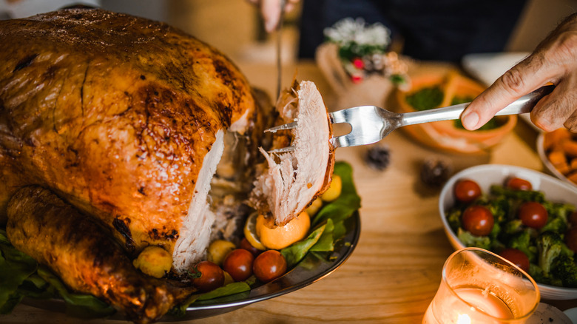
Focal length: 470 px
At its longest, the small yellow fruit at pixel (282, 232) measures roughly 0.048 metres.
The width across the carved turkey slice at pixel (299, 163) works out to 0.062 metres.
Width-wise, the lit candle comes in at 0.079 metres.
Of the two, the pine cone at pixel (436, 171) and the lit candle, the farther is the pine cone.
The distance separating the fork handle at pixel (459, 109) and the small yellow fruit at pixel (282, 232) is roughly 0.186 metres.
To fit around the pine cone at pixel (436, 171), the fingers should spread 0.037 metres.
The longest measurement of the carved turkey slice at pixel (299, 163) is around 0.120 metres.
